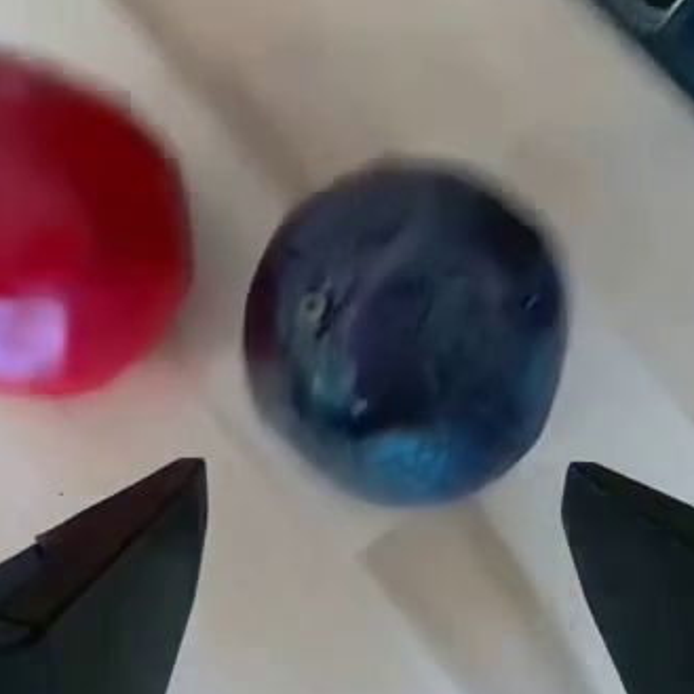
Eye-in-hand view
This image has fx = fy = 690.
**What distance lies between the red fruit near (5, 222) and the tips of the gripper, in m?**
My estimate: 0.079 m.

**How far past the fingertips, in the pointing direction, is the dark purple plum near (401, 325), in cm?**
Close to 0.9 cm.

